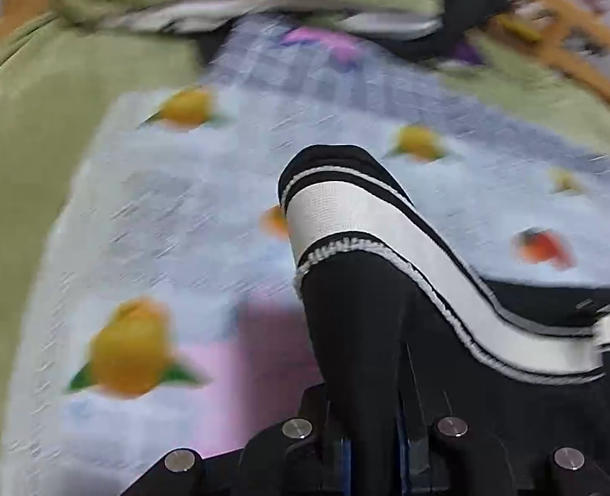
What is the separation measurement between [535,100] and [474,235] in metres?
0.57

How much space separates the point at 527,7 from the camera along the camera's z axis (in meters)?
1.31

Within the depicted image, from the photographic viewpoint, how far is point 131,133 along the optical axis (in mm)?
312

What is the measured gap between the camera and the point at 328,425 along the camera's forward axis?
81 millimetres

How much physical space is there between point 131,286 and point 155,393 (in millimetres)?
73

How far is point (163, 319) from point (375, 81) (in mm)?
422

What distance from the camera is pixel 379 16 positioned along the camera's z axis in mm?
472

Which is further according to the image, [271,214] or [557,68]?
[557,68]

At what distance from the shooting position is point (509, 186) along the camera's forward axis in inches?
15.43

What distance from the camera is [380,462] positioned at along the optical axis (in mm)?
73

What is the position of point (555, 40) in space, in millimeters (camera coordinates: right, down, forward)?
(686, -613, 794)

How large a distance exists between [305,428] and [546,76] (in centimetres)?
109.0

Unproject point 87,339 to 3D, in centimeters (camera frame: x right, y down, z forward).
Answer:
(-13.5, 5.3, 20.1)

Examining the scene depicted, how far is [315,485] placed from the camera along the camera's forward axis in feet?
0.21

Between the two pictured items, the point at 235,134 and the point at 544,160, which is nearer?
the point at 235,134

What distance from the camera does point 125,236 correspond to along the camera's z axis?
0.826 feet

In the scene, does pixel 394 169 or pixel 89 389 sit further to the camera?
pixel 394 169

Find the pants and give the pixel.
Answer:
[562,414]
